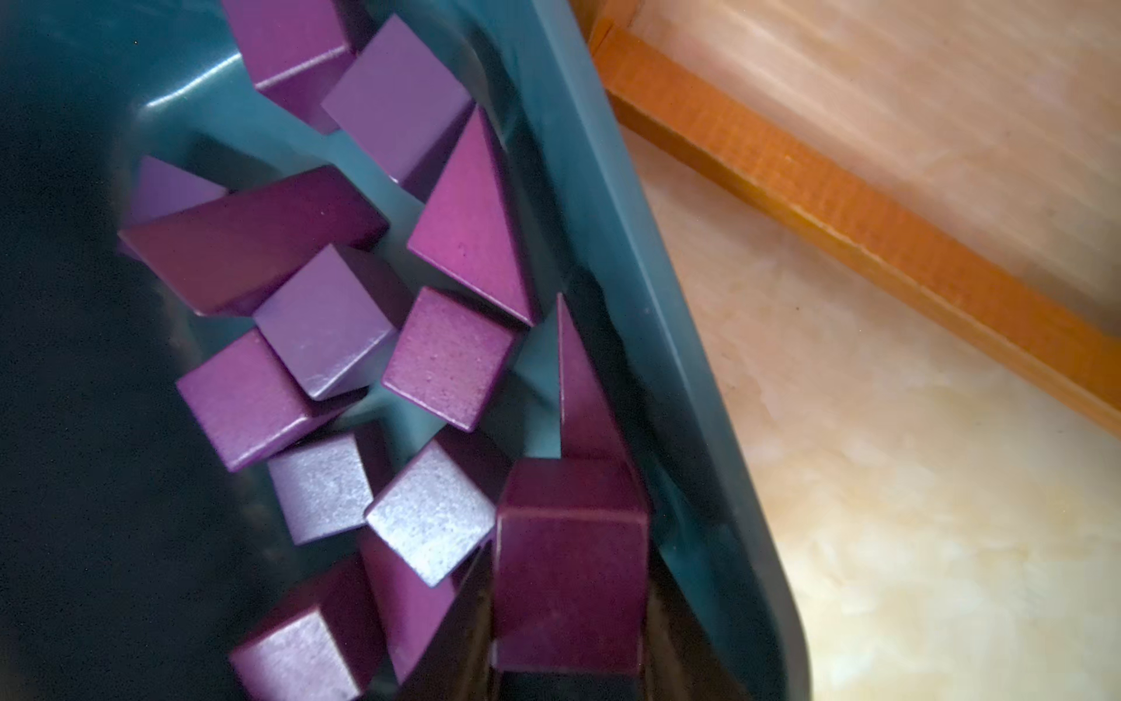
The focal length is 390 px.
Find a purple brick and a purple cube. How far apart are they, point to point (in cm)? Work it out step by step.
Purple brick: pixel (399, 100), depth ≈ 10.6 cm
Purple cube: pixel (574, 519), depth ≈ 7.4 cm
Gap in the image plane ≈ 10.3 cm
Depth gap = 10.6 - 7.4 = 3.2 cm
Straight-line distance = sqrt(gap in the image plane^2 + depth gap^2) = sqrt(10.3^2 + 3.2^2) = 10.8 cm
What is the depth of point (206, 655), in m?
0.118
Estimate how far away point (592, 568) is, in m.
0.074
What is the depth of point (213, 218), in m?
0.108
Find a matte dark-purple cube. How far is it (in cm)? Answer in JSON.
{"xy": [333, 317], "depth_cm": 11.0}
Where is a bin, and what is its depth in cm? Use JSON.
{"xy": [149, 553], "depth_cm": 11.4}
